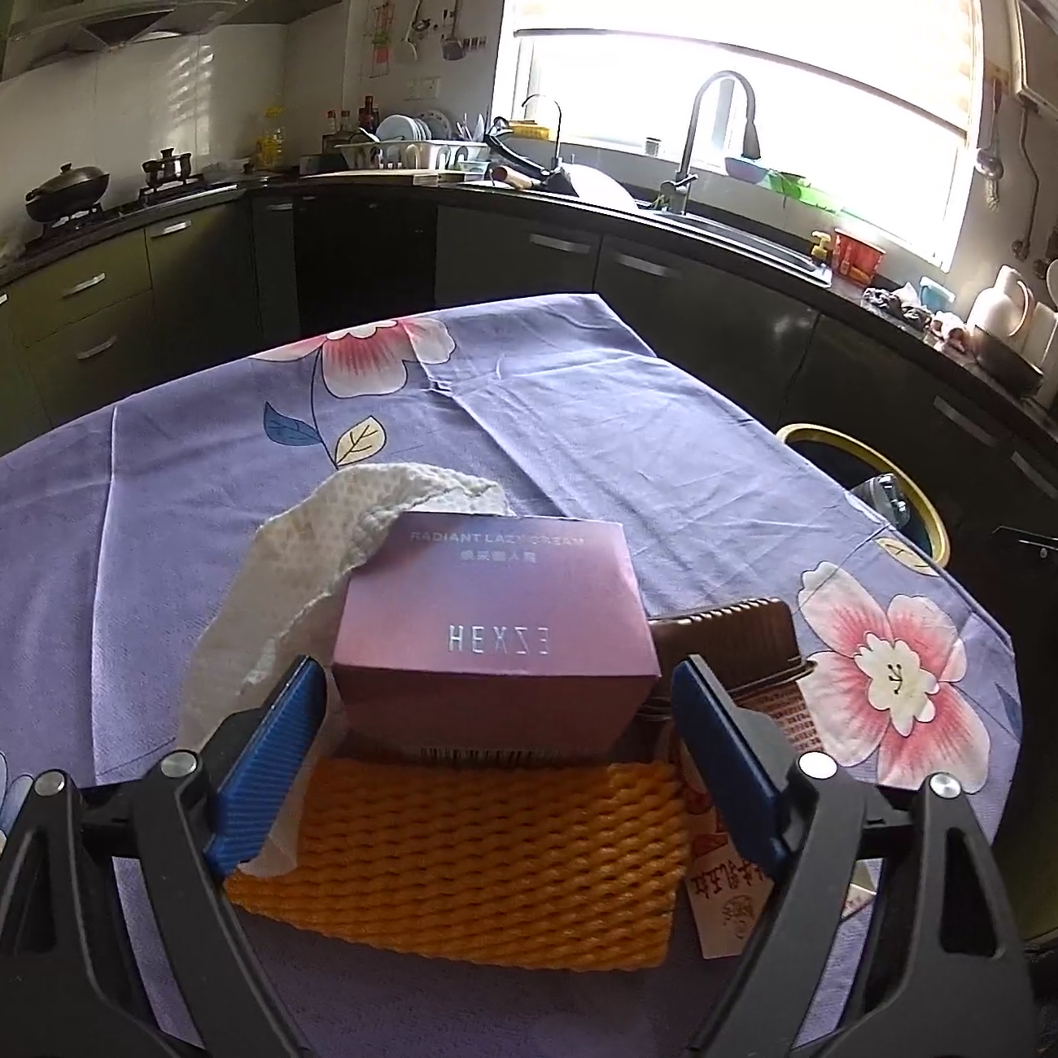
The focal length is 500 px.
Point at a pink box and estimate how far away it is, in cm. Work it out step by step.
Position in the image: (494, 619)
Endpoints: (338, 633), (652, 636)
Size in the image = sqrt((652 - 338)^2 + (636 - 633)^2) = 314 px
Actual size: about 7.6 cm
Distance = focal length * actual size / size in the image = 500 * 7.6 / 314 = 12.1 cm
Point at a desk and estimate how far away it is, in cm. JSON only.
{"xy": [583, 424], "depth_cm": 33.2}
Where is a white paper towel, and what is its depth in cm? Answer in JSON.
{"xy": [315, 554], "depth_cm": 14.0}
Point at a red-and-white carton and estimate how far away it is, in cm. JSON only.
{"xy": [730, 880], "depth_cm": 11.0}
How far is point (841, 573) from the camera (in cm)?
25.1
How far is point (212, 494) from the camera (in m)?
0.250
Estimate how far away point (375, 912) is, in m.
0.108
